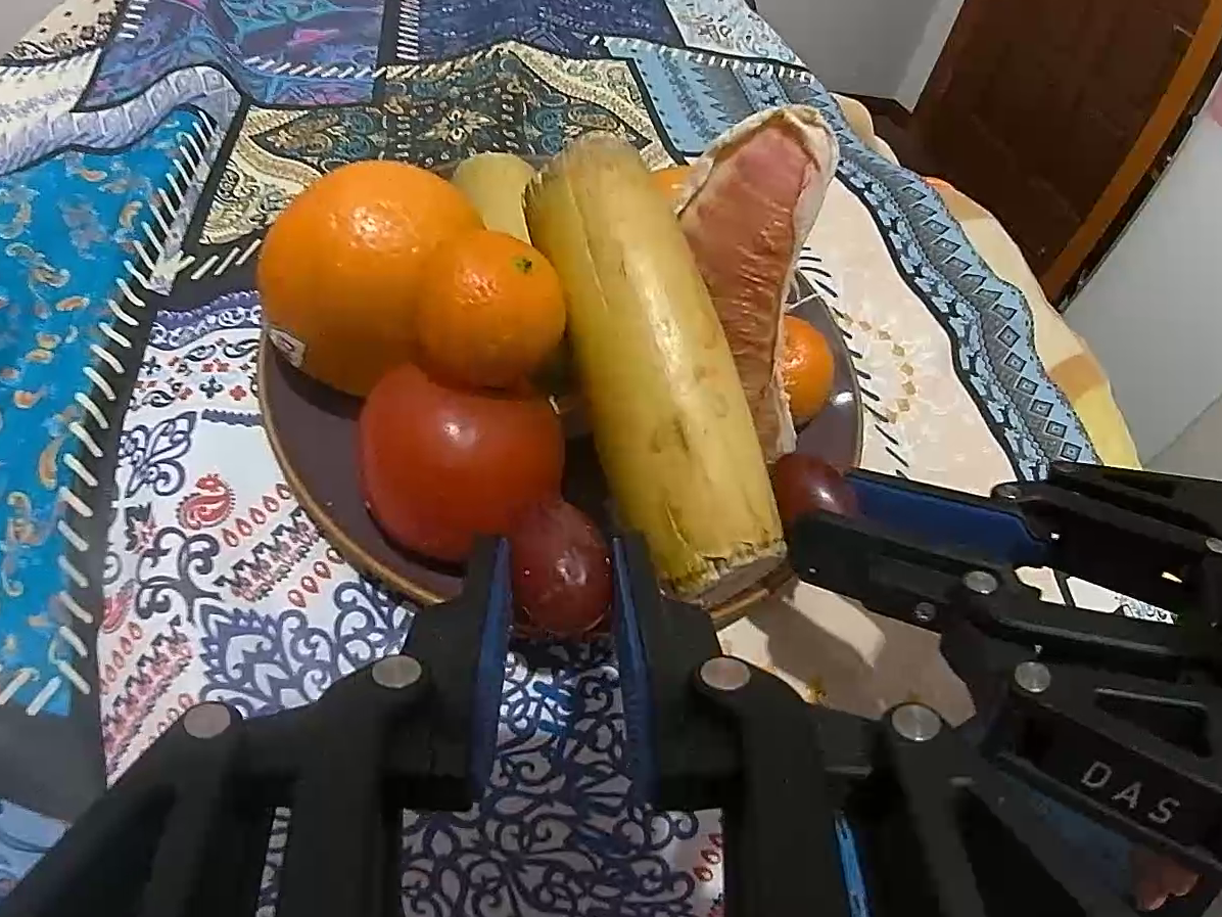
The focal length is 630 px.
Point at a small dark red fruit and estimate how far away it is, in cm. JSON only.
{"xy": [563, 577], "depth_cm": 12.2}
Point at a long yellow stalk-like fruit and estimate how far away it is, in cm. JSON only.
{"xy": [654, 369], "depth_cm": 12.7}
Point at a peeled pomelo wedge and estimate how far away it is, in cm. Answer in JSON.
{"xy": [761, 244], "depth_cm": 14.8}
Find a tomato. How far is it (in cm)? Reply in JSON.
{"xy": [455, 455], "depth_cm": 12.8}
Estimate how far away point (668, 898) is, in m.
0.112
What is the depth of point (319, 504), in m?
0.144
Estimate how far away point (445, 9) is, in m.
0.385
